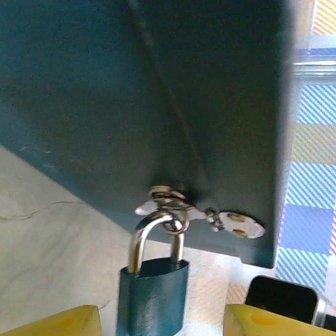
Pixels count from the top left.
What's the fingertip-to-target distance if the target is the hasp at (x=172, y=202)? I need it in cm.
Approximately 3 cm
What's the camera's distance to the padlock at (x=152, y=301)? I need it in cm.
Approximately 10 cm
